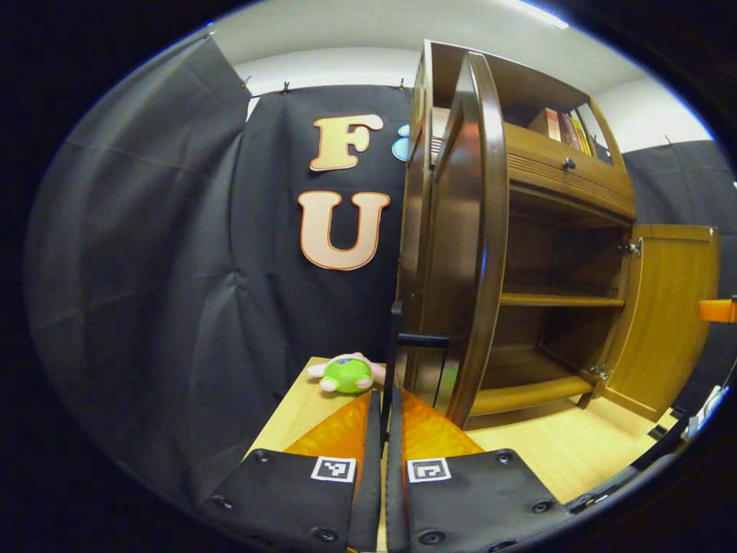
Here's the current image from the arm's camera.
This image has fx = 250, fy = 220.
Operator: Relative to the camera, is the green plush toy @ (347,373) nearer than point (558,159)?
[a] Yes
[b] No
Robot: [b]
